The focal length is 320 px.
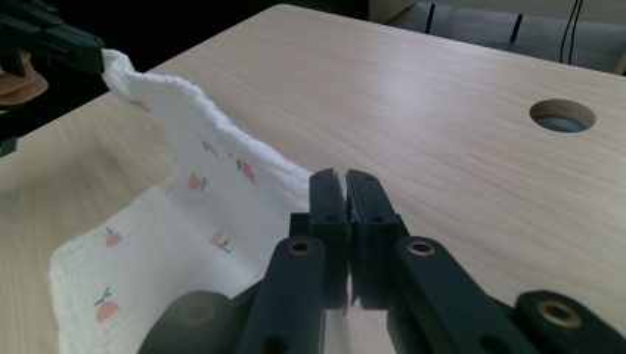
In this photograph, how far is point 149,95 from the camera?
0.229 m

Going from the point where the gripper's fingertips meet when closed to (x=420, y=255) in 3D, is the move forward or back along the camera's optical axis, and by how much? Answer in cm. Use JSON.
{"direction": "back", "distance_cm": 4.5}

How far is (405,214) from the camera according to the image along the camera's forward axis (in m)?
0.252

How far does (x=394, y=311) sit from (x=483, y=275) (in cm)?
16.5

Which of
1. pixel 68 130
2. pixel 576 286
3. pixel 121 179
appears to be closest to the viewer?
pixel 576 286

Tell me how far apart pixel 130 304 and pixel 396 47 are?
1.365 feet

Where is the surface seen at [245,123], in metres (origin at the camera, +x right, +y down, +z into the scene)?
(-0.079, -0.065, 0.383)

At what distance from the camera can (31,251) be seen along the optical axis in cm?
30.9

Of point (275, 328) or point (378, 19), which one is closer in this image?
point (275, 328)

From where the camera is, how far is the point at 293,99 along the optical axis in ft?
1.300

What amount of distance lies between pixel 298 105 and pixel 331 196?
0.309 m

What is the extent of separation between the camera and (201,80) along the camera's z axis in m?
0.484

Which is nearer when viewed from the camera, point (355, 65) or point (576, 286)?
point (576, 286)

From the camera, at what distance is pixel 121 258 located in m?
0.280

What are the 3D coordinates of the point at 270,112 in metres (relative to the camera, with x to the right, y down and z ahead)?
(-0.049, -0.078, 0.386)

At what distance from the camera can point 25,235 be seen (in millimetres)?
327

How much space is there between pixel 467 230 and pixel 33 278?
1.219ft

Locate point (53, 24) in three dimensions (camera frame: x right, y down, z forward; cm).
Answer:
(-20.8, -12.4, 25.7)

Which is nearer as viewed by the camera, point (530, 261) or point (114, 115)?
point (530, 261)

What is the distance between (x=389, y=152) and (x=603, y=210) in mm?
160

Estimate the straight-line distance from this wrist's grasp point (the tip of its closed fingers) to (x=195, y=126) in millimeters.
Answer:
136

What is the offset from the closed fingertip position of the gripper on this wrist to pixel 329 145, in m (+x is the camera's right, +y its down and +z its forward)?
(0.009, -0.041, 0.212)

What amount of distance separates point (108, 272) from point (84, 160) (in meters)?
0.199

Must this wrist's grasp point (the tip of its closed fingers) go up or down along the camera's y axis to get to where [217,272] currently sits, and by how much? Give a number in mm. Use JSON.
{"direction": "down", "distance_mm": 65}

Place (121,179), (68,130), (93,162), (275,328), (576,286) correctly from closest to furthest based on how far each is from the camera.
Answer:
1. (275,328)
2. (576,286)
3. (121,179)
4. (93,162)
5. (68,130)

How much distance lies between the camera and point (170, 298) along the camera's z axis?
0.242 m

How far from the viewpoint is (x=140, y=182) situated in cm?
34.9
